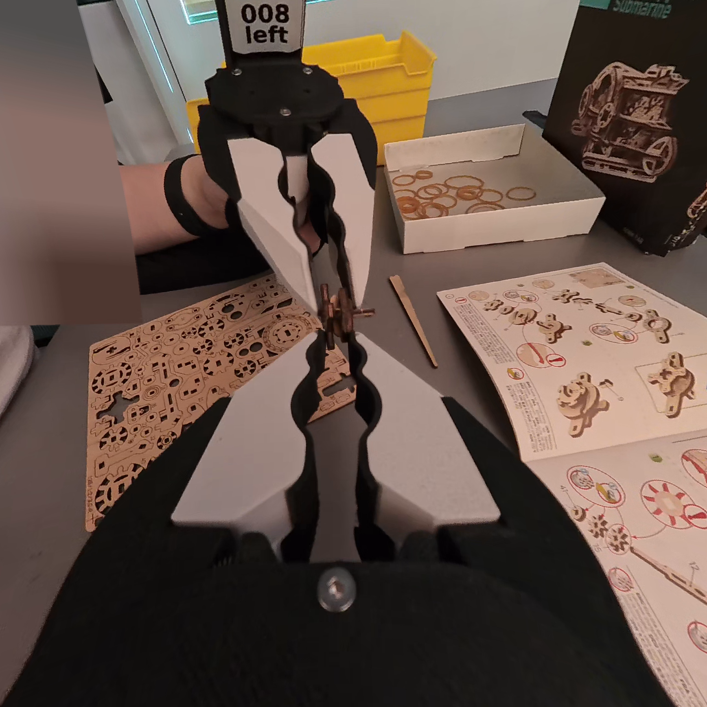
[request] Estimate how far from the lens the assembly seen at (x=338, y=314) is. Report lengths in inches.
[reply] 5.6 in
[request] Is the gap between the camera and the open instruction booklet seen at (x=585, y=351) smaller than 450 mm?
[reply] yes
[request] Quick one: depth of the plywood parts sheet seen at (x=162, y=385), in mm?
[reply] 238 mm
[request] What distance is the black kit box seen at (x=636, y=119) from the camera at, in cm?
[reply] 26.9 cm
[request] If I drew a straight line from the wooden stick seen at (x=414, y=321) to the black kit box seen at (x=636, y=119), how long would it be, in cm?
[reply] 23.6 cm
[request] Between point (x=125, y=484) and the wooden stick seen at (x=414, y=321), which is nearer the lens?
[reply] point (x=125, y=484)
